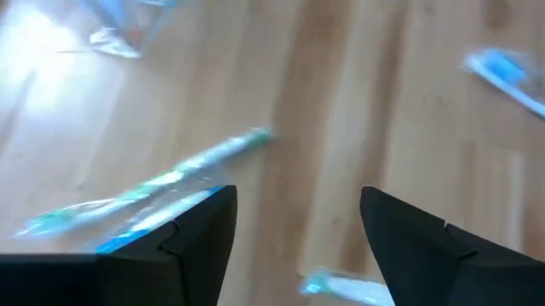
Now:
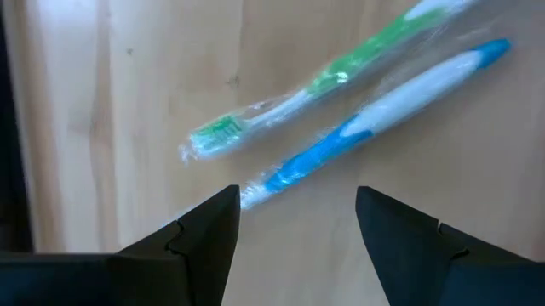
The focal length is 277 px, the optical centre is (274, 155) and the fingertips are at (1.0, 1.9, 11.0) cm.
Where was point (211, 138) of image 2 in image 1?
[42, 223]
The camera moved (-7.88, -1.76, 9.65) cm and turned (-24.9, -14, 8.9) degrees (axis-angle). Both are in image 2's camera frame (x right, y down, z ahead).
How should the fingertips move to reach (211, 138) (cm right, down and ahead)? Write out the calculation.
Match in image 1: (42, 223)
Lens distortion: small
With the camera's turn undone = (42, 223) rotated by (24.9, 14, -8.9) degrees = (146, 124)
Shift in x = 146 - 211 = -65 px
Pixels from centre = 146 - 274 = -128 px
Depth = (focal length * move right - pixels from centre * move ahead) / shift = (277 * (-7.88) - (-128) * 9.65) / (-65) = (-2182.76 - (-1235.2)) / (-65) = -947.56 / (-65) = 14.6 cm
Right of the camera = (x - centre x) * depth / focal length = (211 - 274) * 14.6 / 277 = -3.3 cm
Down from the camera = (y - centre y) * depth / focal length = (138 - 155) * 14.6 / 277 = -0.9 cm
From the fingertips = (right, down, depth) - fingertips = (-3.3, -0.9, 14.6) - (1.0, 1.9, 11.0) = (-4.3, -2.8, 3.6) cm
Between the fingers? no
